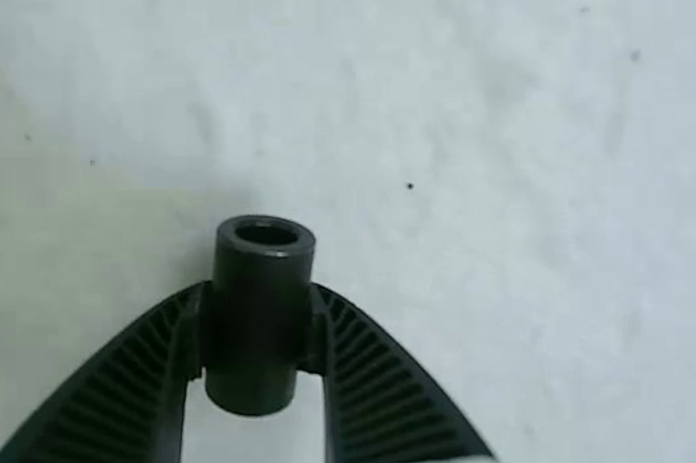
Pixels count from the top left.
Before the grasp: does the black sleeve near (261,296) fit within a 0.4 in grip aperture? True or false?

false

Before I go further, how long is the black sleeve near (261,296), in inches? Digits only.

1.6

Depth reading at the black sleeve near (261,296), in inches? Digits only.

4.4

